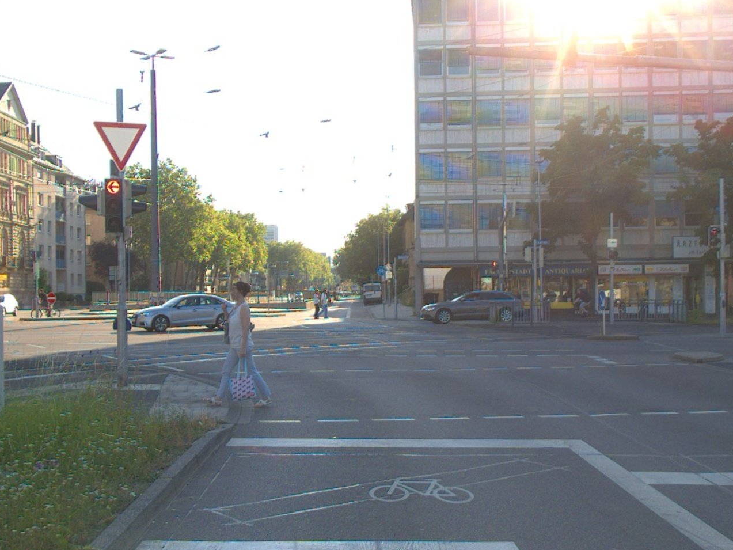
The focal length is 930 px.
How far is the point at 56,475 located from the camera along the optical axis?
5.83 m

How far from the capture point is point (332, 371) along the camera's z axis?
57.4 feet

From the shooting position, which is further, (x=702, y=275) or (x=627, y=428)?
(x=702, y=275)

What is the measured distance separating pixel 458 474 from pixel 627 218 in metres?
48.9

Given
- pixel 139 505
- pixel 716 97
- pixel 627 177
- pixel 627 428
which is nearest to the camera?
pixel 139 505

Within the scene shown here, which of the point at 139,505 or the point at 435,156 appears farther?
the point at 435,156

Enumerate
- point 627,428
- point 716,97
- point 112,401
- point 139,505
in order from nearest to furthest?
point 139,505 → point 112,401 → point 627,428 → point 716,97

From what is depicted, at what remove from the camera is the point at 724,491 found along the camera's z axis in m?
7.21

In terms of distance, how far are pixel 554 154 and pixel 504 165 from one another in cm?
599

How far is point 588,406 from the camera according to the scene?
12346mm

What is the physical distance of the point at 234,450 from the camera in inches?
350

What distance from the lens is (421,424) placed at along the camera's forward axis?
35.0 ft

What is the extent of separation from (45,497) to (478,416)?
21.7 ft

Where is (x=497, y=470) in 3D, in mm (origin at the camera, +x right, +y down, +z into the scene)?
(1132, 1608, 7969)

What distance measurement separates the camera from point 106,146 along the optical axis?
571 inches

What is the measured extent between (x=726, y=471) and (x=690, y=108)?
53.0 metres

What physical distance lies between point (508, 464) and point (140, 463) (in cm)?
320

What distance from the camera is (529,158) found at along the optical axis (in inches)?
2279

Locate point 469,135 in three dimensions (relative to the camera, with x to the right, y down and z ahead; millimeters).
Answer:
(6438, -8340, 58264)

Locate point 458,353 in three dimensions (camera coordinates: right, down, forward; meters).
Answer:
(2.19, 1.78, 22.09)

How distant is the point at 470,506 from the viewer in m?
6.65

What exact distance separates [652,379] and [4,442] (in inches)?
453
